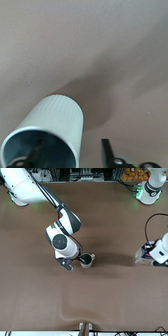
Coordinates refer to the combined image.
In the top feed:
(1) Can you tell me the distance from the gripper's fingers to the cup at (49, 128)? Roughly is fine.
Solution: The cup at (49, 128) is located 0.04 m from the end effector's fingertips.
